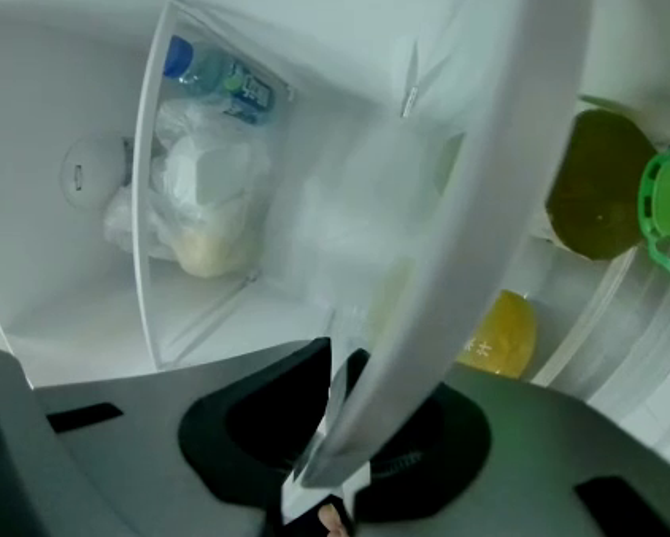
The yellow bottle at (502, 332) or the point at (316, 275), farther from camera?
point at (316, 275)
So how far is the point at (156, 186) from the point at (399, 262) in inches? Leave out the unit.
16.4
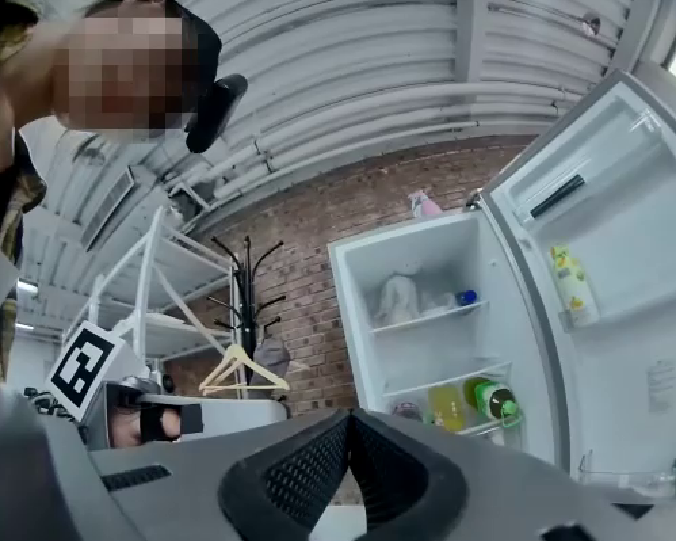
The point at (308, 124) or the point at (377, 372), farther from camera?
point at (308, 124)
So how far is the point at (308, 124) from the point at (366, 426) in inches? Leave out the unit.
62.0
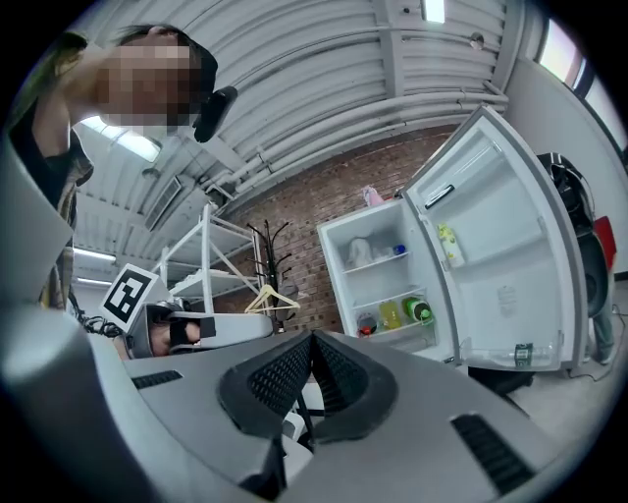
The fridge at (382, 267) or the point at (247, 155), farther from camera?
point at (247, 155)
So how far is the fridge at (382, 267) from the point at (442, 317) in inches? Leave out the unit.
21.4
